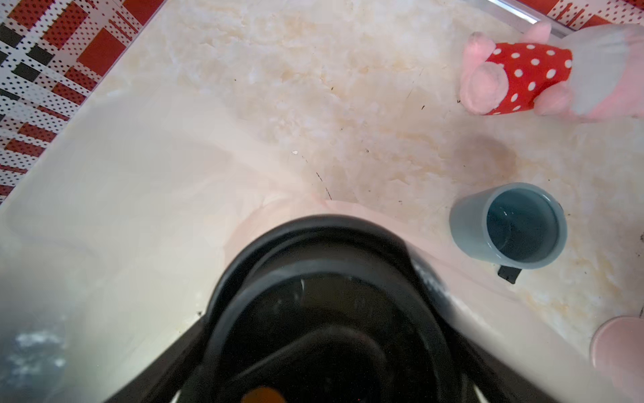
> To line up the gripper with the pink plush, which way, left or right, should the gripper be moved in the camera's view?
right
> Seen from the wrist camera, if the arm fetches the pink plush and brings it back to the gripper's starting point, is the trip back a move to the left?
yes
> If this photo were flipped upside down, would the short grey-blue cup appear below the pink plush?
no
